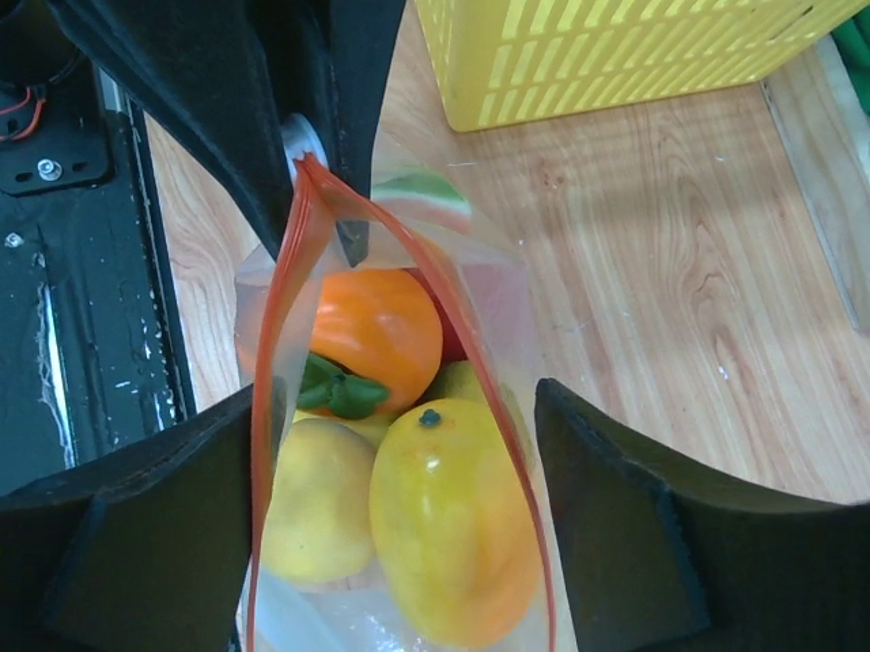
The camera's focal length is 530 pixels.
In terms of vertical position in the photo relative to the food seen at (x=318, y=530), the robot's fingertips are further up.
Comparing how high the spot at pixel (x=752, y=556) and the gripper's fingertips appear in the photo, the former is lower.
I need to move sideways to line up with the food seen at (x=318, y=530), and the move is 33 mm left.
